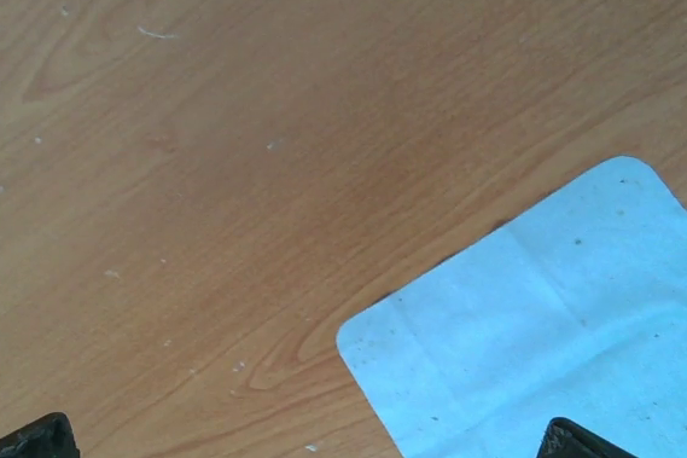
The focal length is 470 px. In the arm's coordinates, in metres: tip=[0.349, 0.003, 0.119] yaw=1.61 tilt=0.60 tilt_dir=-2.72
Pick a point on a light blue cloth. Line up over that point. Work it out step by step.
Light blue cloth: pixel (557, 317)
Where the gripper would land: (374, 364)
Offset right in the picture: about 0.072 m
Offset up in the picture: about 0.019 m
Picture right, in the arm's axes = (cos(yaw), sin(yaw)) = (cos(1.61), sin(1.61)) = (-0.039, 0.999)
Picture up, in the arm's axes = (-sin(yaw), cos(yaw)) = (-0.999, -0.039)
Move = offset right * picture right + offset up * picture up = 0.072 * (-0.039, 0.999) + 0.019 * (-0.999, -0.039) = (-0.022, 0.071) m
New position = tip + move = (0.349, 0.003) + (-0.022, 0.071) = (0.327, 0.074) m
Distance to move = sqrt((-0.022)^2 + 0.071^2) = 0.074 m
Lined up to begin with (within 0.02 m)? 0.074 >= 0.02, so no
